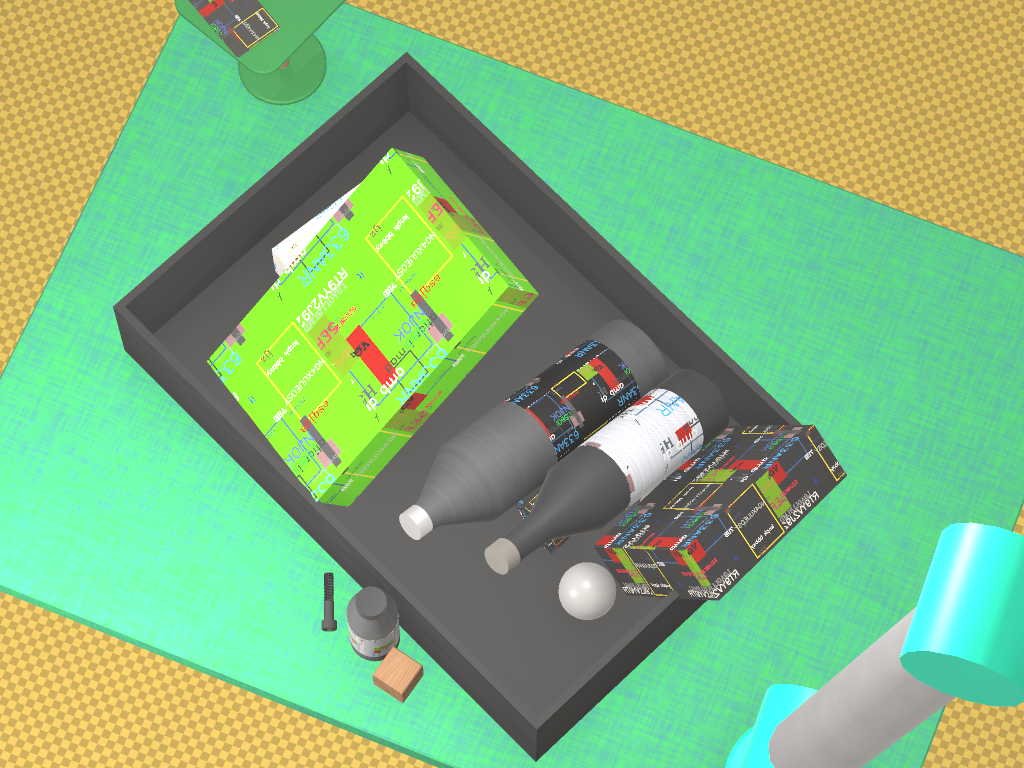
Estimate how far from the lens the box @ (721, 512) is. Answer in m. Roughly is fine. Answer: 3.5
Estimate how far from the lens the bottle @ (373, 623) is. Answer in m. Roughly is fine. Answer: 3.6
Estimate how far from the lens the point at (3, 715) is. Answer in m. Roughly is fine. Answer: 4.3
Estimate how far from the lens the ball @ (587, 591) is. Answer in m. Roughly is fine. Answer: 3.6
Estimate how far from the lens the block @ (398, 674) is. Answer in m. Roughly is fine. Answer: 3.6
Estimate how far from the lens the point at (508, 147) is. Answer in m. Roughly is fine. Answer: 3.9
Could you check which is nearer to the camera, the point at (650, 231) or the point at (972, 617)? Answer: point at (972, 617)
